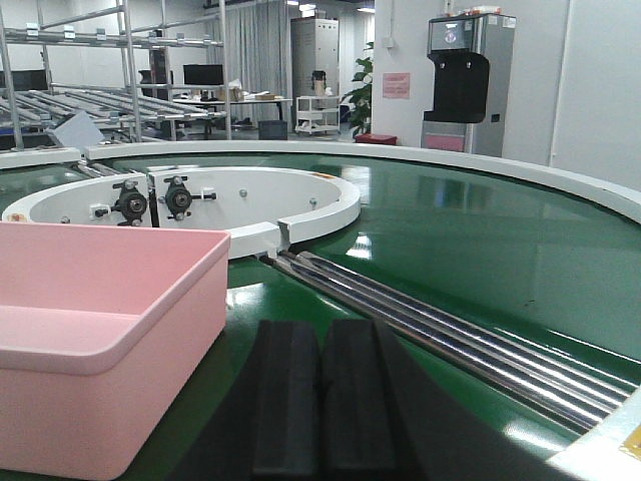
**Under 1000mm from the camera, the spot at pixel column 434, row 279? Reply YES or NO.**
YES

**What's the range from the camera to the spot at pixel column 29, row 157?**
1377mm

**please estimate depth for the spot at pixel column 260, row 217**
1190mm

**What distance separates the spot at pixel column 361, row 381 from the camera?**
94mm

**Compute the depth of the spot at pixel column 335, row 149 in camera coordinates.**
1615mm

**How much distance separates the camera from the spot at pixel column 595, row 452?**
305mm

